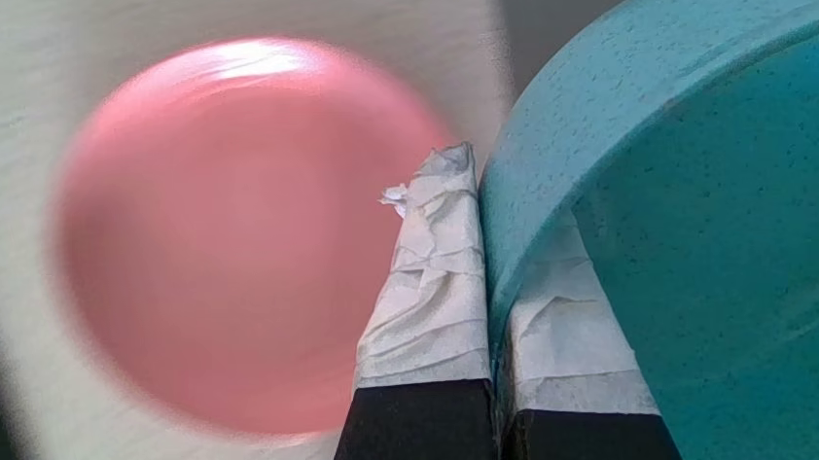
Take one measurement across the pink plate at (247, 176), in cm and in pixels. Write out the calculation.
Actual size ≈ 19.4 cm
Edge pixels: (162, 401), (299, 41)
Size in the image = √((299 - 162)² + (401 - 41)²) = 385 px
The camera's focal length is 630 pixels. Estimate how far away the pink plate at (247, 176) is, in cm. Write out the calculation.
Depth = focal length × actual size / size in the image = 630 × 19.4 / 385 = 31.7 cm
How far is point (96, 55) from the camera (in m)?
0.30
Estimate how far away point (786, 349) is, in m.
0.18
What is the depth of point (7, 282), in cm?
31.2
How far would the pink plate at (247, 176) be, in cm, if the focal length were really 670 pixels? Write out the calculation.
Depth = focal length × actual size / size in the image = 670 × 19.4 / 385 = 33.8 cm
